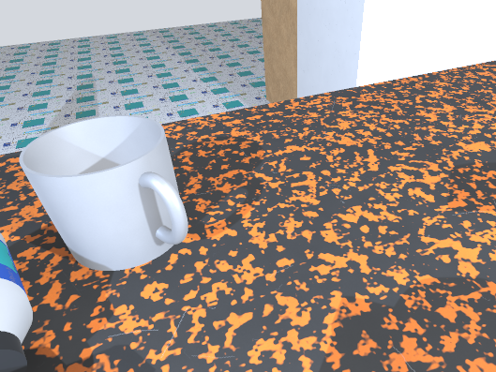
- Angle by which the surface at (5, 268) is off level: 64°
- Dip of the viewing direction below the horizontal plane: 33°
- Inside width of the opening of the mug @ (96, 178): 8.3 cm
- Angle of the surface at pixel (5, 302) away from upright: 31°
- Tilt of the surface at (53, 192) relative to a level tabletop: 90°
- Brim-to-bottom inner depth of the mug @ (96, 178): 7.1 cm
